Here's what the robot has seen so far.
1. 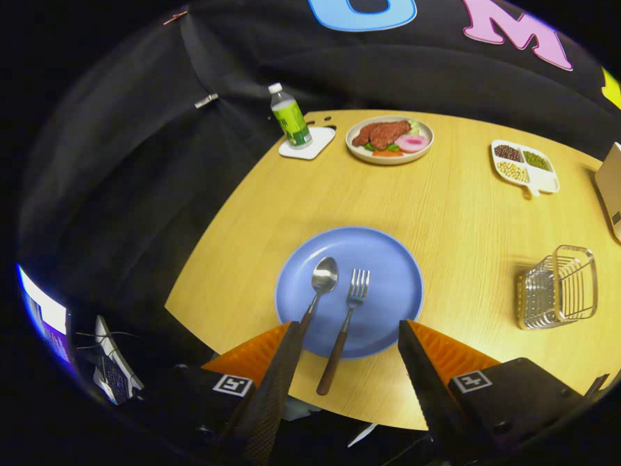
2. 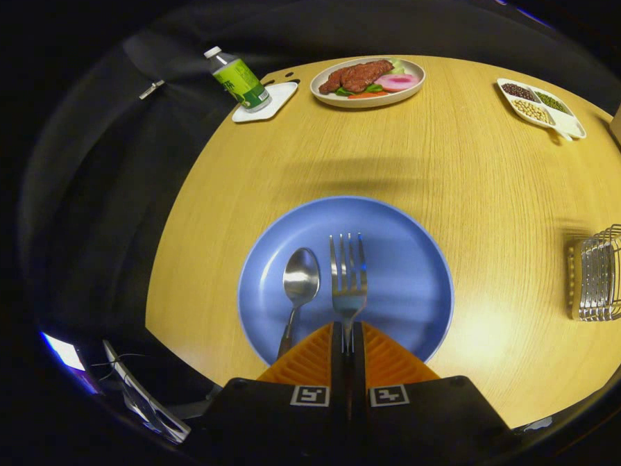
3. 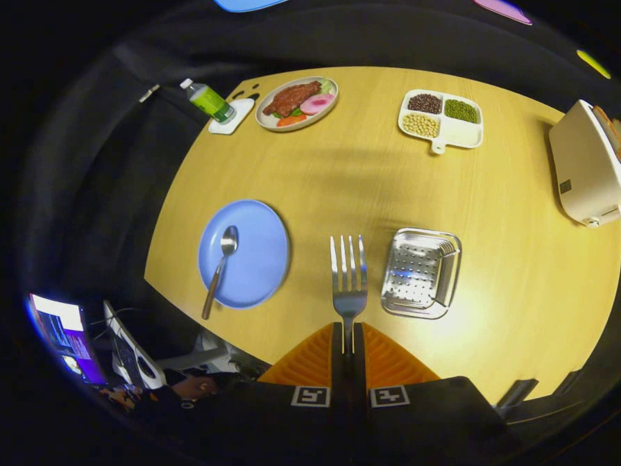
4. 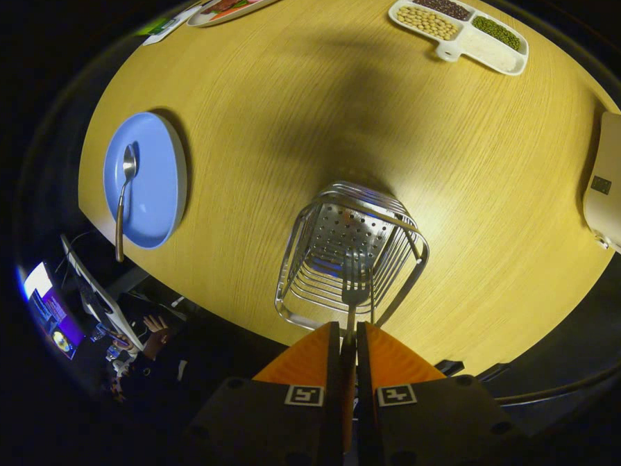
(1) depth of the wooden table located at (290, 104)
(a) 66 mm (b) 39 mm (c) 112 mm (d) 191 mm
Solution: (d)
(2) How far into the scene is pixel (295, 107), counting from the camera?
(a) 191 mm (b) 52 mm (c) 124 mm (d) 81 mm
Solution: (a)
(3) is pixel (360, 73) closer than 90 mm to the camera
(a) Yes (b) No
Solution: (b)
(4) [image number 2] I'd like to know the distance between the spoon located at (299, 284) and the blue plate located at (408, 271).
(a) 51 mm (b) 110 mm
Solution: (b)
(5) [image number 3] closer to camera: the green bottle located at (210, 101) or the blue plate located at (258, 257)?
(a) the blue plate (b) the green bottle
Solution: (a)
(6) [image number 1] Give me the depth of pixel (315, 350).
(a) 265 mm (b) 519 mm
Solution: (a)
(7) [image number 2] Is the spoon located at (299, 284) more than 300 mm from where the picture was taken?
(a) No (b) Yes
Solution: (a)
